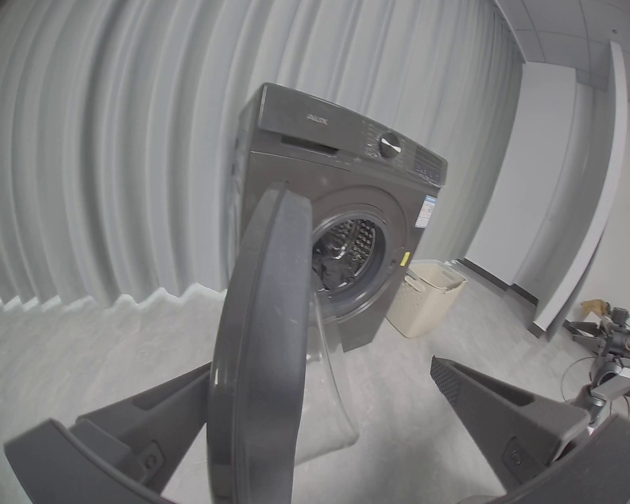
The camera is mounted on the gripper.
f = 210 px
please estimate depth for the surface at (436, 190)
23.4 inches

please estimate depth for the surface at (303, 152)
14.8 inches

please estimate depth for the surface at (232, 103)
25.8 inches

